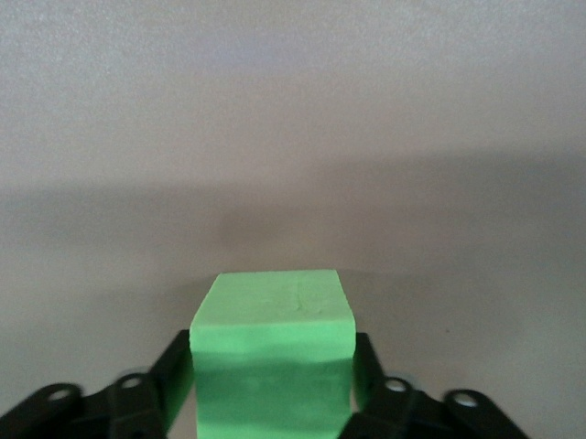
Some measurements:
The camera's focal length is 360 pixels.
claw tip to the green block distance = 0.046 m
